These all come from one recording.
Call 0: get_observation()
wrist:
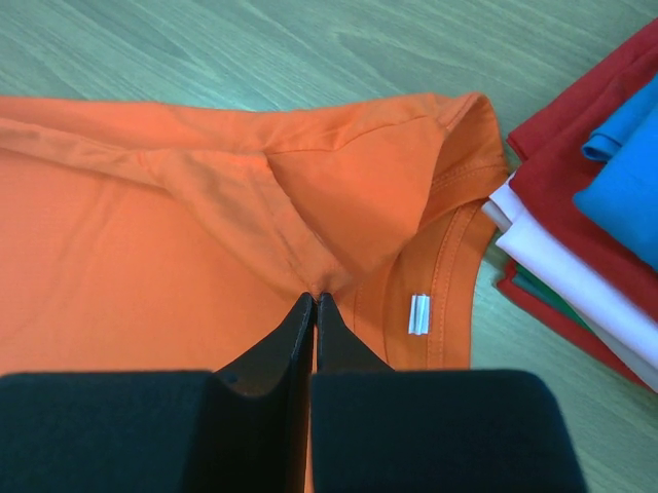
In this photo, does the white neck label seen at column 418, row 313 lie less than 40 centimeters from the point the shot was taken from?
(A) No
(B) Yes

B

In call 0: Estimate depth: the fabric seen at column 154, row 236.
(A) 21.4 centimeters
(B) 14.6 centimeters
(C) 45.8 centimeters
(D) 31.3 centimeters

D

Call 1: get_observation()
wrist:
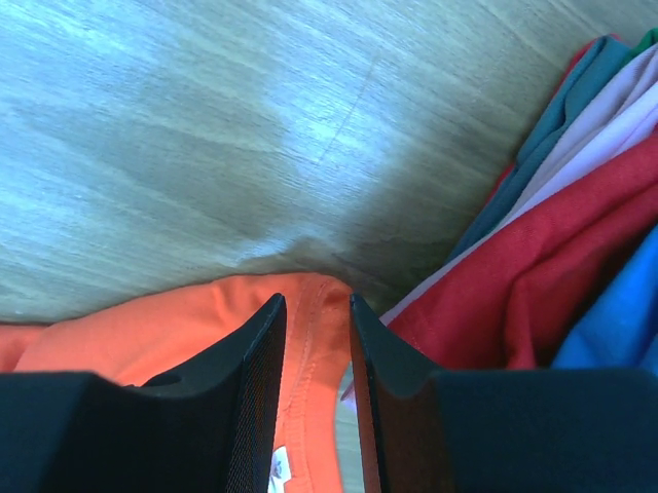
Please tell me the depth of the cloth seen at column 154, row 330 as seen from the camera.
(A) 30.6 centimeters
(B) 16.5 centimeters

B

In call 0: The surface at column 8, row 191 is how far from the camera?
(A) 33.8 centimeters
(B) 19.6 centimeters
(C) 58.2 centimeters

A

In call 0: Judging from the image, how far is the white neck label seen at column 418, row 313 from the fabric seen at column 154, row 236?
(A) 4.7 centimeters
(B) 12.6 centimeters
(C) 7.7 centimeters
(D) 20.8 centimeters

D

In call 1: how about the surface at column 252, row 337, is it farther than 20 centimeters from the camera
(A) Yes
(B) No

B

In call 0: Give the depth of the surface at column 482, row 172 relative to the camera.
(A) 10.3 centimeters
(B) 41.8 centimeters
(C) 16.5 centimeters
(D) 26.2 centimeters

D

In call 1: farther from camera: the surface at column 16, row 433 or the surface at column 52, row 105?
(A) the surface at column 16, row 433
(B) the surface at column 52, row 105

B

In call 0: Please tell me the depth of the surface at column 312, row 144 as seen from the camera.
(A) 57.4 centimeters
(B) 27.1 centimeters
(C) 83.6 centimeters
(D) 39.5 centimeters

B

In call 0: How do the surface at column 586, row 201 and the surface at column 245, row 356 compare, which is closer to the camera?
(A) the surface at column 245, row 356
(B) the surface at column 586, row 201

A

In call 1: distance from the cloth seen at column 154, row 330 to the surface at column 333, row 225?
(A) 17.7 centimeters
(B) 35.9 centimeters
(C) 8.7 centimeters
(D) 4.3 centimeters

C

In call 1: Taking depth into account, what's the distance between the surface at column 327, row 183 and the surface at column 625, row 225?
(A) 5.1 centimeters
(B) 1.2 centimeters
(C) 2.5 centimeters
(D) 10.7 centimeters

D

